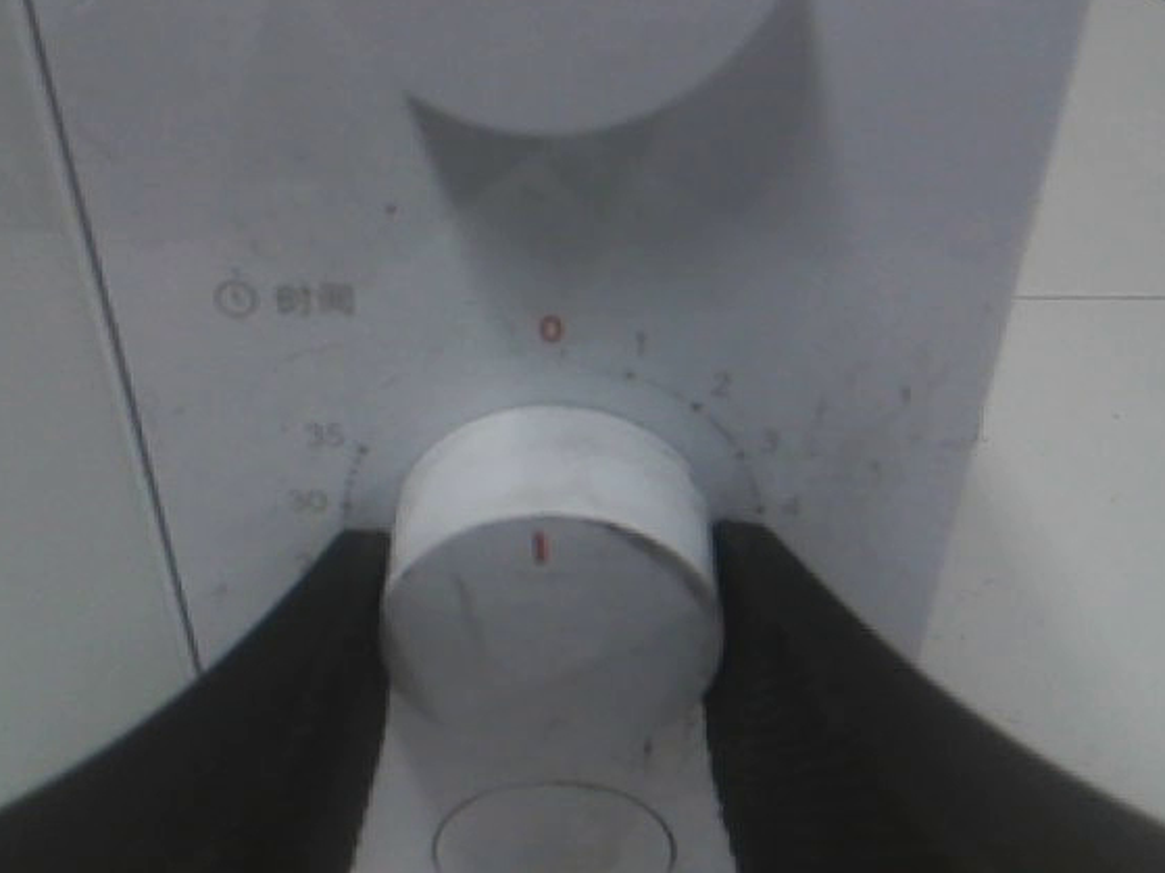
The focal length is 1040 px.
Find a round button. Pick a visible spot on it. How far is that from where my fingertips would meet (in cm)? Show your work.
Where the fingertips would meet: at (546, 606), depth ≈ 12.0 cm
Round button: at (555, 842), depth ≈ 15.3 cm
Forward = object depth - fingertip depth = 15.3 - 12.0 = 3.3 cm
Right of the fingertips ≈ 0.1 cm
Down from the fingertips ≈ 4.3 cm
Straight-line distance = √(forward² + right² + down²) = √(3.3² + 0.1² + 4.3²) = 5.4 cm
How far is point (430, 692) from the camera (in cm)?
11.3
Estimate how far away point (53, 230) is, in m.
0.106
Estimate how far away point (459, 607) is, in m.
0.106
